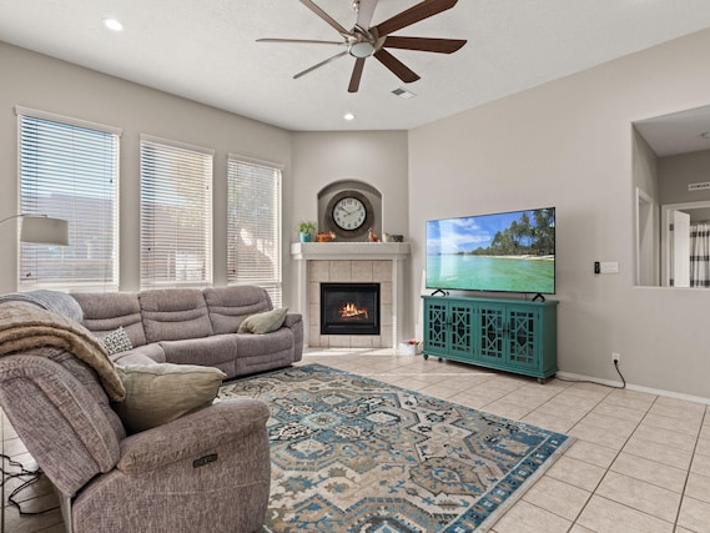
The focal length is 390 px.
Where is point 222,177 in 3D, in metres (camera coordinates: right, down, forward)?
(-1.72, -1.15, 5.00)

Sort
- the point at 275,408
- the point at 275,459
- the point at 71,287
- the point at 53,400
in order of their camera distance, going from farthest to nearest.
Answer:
the point at 71,287 → the point at 275,408 → the point at 275,459 → the point at 53,400

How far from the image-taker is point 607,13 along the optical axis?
10.3ft

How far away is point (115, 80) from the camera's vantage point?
4.11 m

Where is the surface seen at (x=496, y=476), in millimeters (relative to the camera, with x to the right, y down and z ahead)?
(768, 1145, 2141)

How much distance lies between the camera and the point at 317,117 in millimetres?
5267

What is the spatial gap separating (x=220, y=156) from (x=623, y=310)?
15.9 ft

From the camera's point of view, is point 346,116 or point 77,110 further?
point 346,116

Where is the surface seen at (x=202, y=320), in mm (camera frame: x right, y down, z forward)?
(-1673, 587, 4226)

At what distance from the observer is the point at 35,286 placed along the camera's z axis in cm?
358

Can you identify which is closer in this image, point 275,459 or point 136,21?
point 275,459

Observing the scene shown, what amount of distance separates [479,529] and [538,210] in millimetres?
3175

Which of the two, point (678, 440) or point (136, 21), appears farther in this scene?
point (136, 21)

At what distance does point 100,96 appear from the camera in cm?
400

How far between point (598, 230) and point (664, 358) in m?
1.31

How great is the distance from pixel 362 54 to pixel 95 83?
2940 mm

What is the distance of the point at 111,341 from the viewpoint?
135 inches

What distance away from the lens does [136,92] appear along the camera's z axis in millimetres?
4260

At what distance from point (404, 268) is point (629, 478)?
12.4ft

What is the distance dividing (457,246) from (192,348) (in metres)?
3.13

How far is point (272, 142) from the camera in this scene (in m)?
5.57

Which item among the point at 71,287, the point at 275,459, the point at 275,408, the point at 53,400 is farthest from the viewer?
the point at 71,287

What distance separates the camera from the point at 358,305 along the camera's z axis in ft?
19.0
